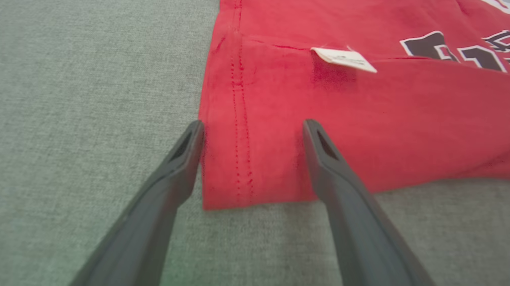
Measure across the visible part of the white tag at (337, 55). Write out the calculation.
Actual span ≈ 3.4 cm
Opposite edges: (311, 50), (369, 63)
Apparent span = √((369 - 311)² + (63 - 50)²) = 59 px
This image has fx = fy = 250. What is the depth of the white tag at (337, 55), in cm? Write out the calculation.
Depth = focal length × actual span / apparent span = 250 × 3.4 / 59 = 14.4 cm
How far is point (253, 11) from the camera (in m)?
0.192
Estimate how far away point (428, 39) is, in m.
0.198
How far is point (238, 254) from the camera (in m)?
0.095
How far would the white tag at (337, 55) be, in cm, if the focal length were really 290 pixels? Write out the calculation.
Depth = focal length × actual span / apparent span = 290 × 3.4 / 59 = 16.7 cm
